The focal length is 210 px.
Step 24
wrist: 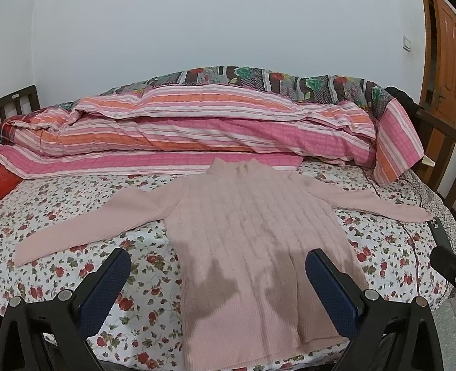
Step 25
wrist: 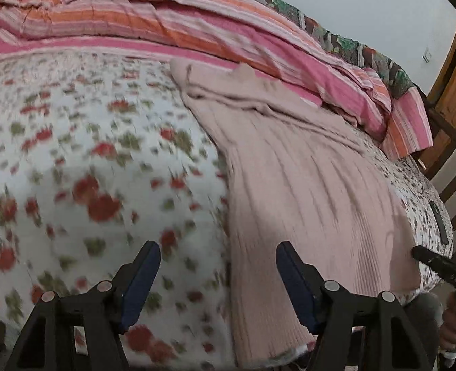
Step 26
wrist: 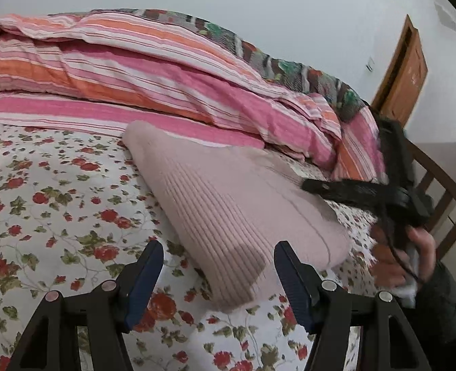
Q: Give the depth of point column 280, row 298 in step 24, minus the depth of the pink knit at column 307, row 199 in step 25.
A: 8.9 cm.
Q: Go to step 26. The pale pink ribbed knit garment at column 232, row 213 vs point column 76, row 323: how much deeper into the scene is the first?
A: 12.3 cm.
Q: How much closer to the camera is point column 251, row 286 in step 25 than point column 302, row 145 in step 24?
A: 49.6 cm.
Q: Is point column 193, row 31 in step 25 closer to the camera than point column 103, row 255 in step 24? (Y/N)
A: N.
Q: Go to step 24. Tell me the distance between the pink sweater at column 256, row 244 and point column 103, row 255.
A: 28.4 cm.
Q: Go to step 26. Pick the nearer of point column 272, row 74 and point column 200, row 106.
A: Point column 200, row 106.
